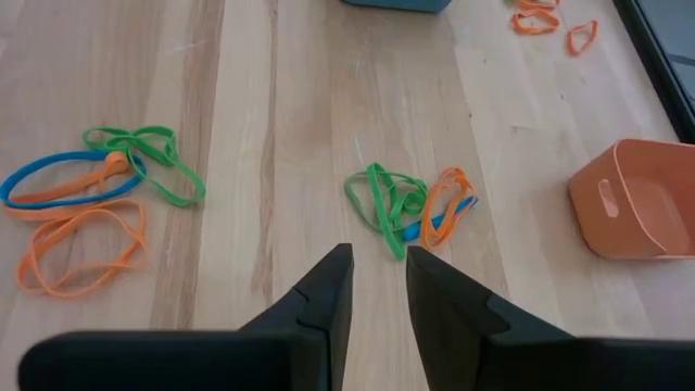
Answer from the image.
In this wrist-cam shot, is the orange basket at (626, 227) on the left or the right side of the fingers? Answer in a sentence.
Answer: The side of the gripper that the orange basket at (626, 227) is on is the right.
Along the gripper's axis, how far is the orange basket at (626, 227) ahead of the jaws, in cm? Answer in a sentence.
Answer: For the fingertips to be even with the orange basket at (626, 227), the arm must advance 15.8 centimetres.
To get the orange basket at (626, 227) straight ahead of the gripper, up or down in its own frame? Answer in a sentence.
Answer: To aim directly at the orange basket at (626, 227), the end effector must shift, in its own frame, down.
